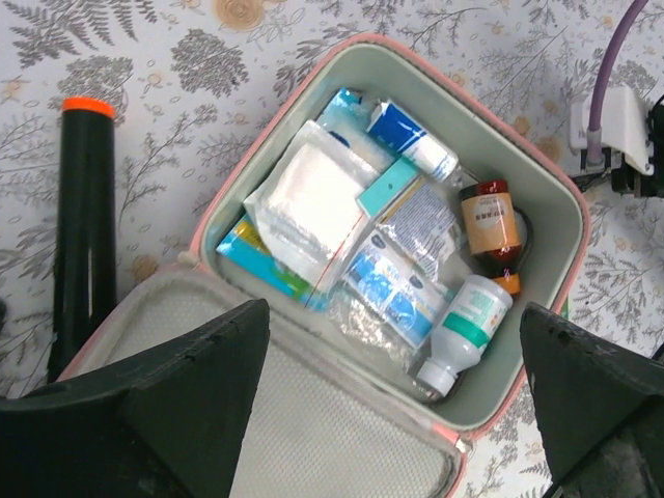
Out of the box near (344, 436) and the bottle near (461, 337), closest to the camera is the box.
In camera coordinates, the orange cap near (82, 103) has a depth of 31.9 cm.
To grasp the bottle near (461, 337), the gripper must open about 4.2 cm.
The overall length of the bottle near (461, 337) works out to 10.0 cm.
